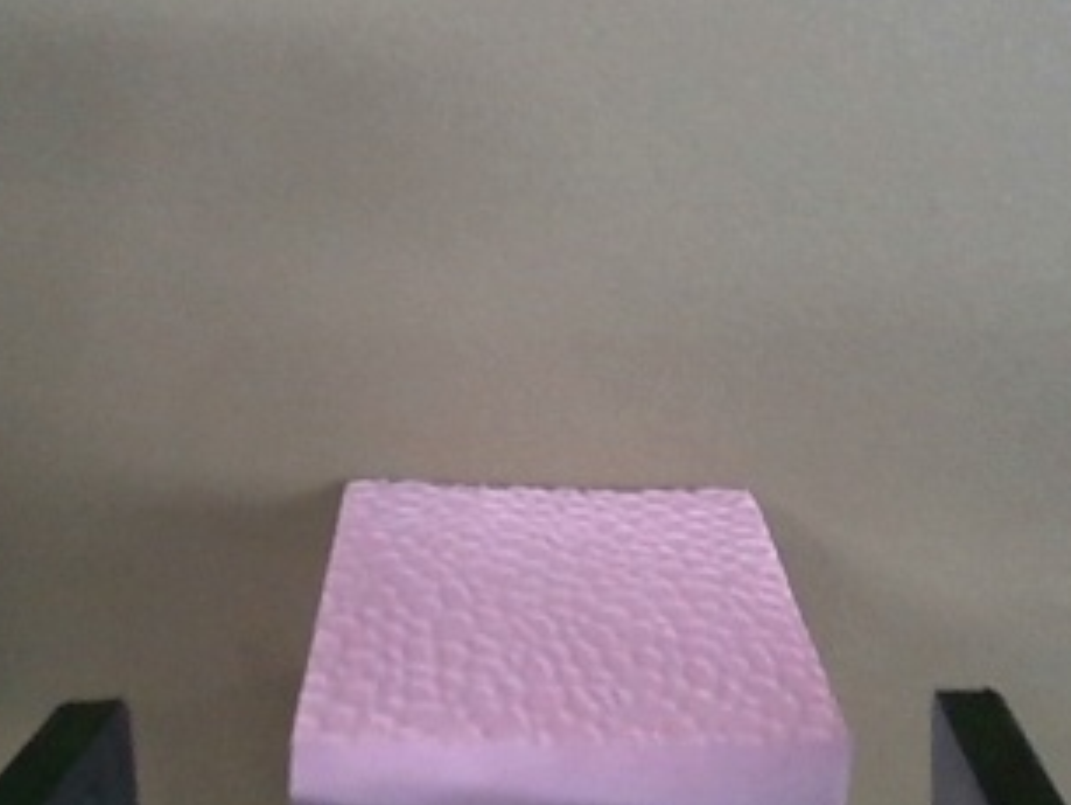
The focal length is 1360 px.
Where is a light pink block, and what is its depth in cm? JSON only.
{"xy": [575, 754], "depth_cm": 13.8}
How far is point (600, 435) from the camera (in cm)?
19.3
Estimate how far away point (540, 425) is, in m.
0.192
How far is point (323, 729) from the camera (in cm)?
13.6
